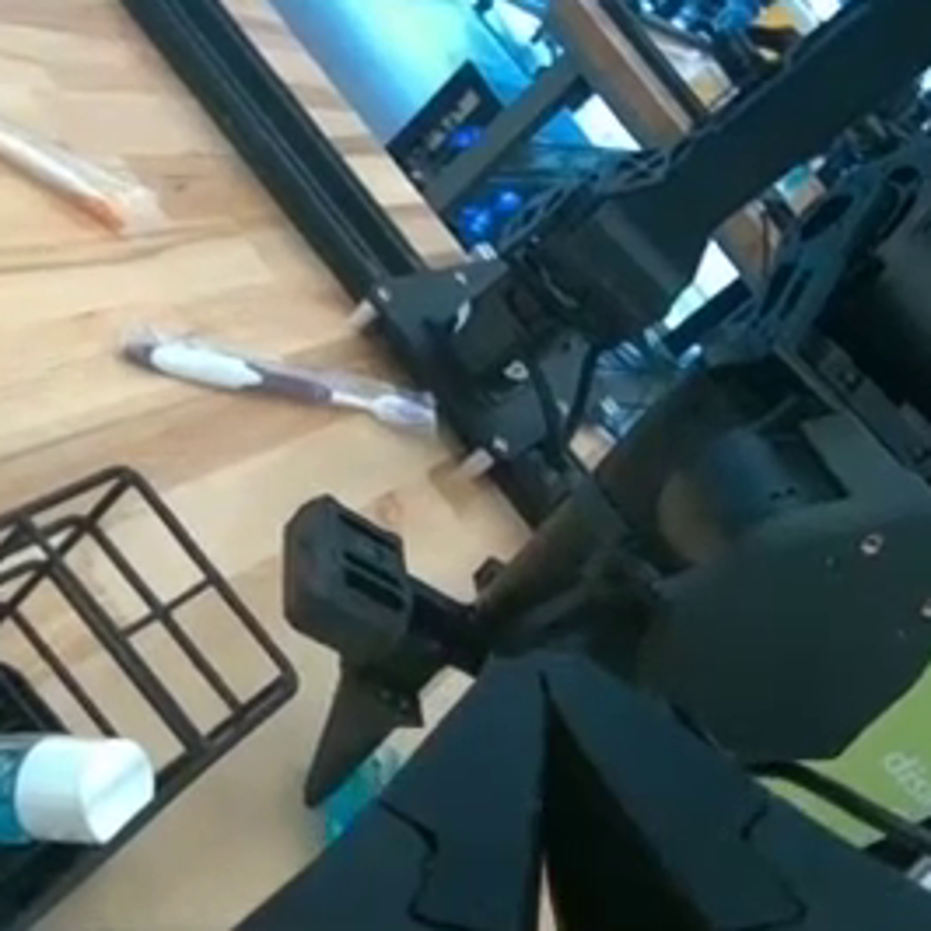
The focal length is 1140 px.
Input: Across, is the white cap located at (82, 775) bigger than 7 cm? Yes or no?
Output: no
